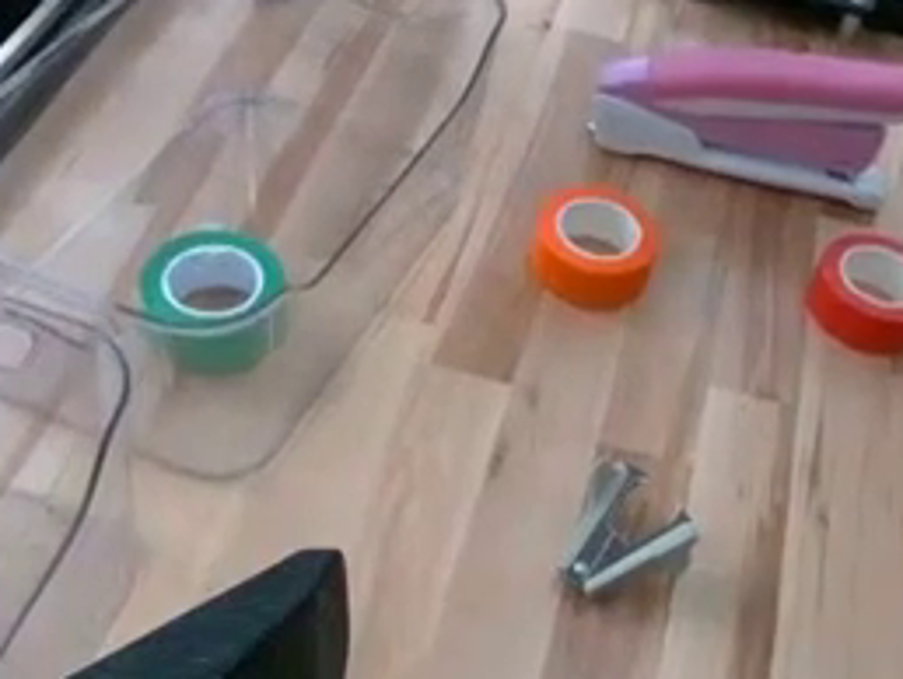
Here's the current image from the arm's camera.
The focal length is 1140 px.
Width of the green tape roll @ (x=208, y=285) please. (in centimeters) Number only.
5.8
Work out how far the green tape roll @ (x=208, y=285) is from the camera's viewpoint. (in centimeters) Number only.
49.5
